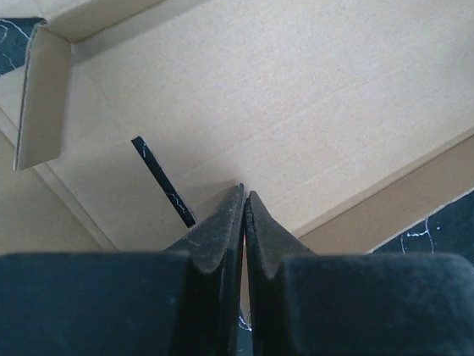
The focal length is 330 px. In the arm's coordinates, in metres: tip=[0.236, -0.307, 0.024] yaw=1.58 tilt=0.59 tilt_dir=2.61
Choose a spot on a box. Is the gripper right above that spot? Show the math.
Box: pixel (344, 83)
Spot straight below the gripper: (240, 192)
Error right in the picture: about 0.048 m
Error up in the picture: about 0.048 m
Picture right, in the arm's axes = (cos(yaw), sin(yaw)) = (cos(1.58), sin(1.58)) = (-0.009, 1.000)
Picture up, in the arm's axes = (-sin(yaw), cos(yaw)) = (-1.000, -0.009)
Move = error right * picture right + error up * picture up = 0.048 * (-0.009, 1.000) + 0.048 * (-1.000, -0.009) = (-0.048, 0.048) m
Target = tip + move = (0.236, -0.307) + (-0.048, 0.048) = (0.188, -0.259) m
Length of the move = sqrt((-0.048)^2 + 0.048^2) = 0.068 m
Lined up (within 0.02 m)? 0.068 >= 0.02, so no
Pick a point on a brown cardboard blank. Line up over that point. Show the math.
Brown cardboard blank: pixel (458, 170)
Spot straight below the gripper: (240, 192)
Error right in the picture: about 0.111 m
Error up in the picture: about 0.003 m
Picture right, in the arm's axes = (cos(yaw), sin(yaw)) = (cos(1.58), sin(1.58)) = (-0.009, 1.000)
Picture up, in the arm's axes = (-sin(yaw), cos(yaw)) = (-1.000, -0.009)
Move = error right * picture right + error up * picture up = 0.111 * (-0.009, 1.000) + 0.003 * (-1.000, -0.009) = (-0.004, 0.111) m
Target = tip + move = (0.236, -0.307) + (-0.004, 0.111) = (0.232, -0.196) m
Length of the move = sqrt((-0.004)^2 + 0.111^2) = 0.111 m
Lined up before moving (within 0.02 m)? 0.111 >= 0.02, so no
